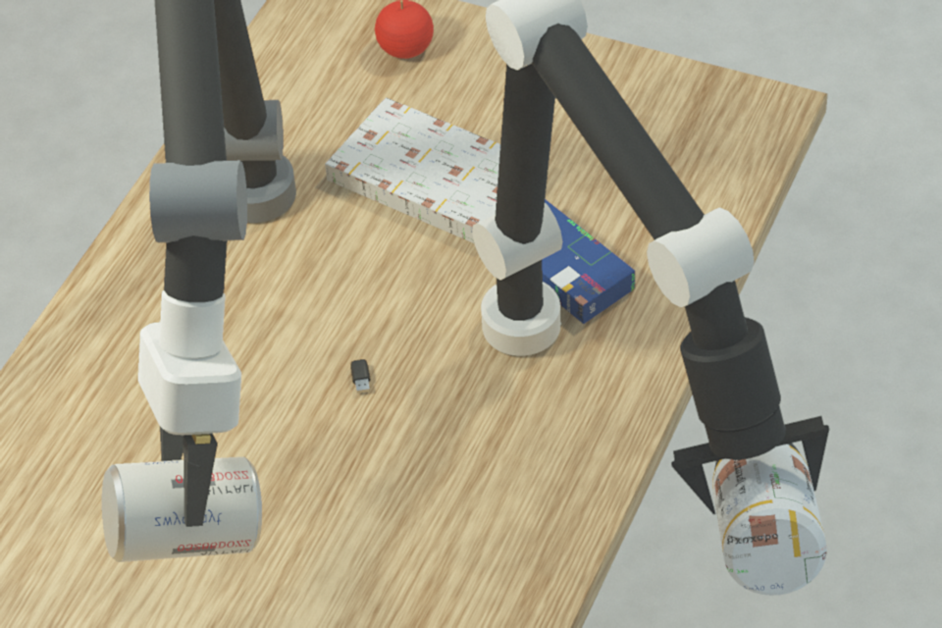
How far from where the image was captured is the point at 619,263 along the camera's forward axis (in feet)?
7.318

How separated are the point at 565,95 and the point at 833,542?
1.457 m

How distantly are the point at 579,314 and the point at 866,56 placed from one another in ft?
5.594

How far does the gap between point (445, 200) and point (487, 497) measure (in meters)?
0.343

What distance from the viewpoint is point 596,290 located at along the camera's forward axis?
2209 millimetres

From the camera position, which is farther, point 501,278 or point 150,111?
point 150,111

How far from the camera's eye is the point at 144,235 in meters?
2.321

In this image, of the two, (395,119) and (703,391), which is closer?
(703,391)

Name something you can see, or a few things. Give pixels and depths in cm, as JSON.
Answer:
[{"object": "jar", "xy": [769, 521], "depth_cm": 183.9}, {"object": "box", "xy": [420, 168], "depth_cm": 233.0}]

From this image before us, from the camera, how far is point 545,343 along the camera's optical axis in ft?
7.185

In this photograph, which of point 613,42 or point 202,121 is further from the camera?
point 613,42

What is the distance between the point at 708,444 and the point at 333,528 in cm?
37.0

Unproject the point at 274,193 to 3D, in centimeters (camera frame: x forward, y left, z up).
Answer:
(230.3, 19.1, 11.6)

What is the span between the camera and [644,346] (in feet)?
7.207

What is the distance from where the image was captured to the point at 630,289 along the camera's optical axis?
2.239 m

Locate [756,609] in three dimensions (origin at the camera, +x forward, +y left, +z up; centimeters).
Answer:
(309.8, -37.1, -38.6)

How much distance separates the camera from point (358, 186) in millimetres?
2336

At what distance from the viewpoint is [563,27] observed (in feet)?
6.102
